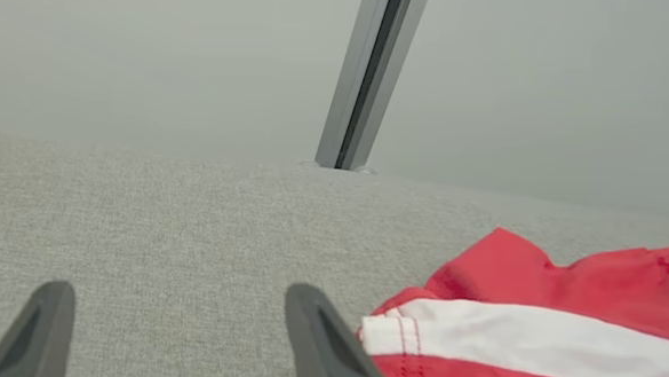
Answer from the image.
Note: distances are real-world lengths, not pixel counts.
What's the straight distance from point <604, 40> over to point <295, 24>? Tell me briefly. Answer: About 36.3 centimeters apart.
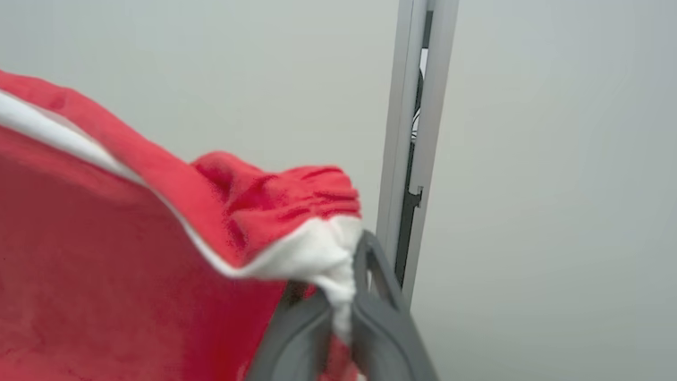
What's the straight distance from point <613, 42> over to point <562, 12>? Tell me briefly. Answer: About 7.0 centimeters apart.
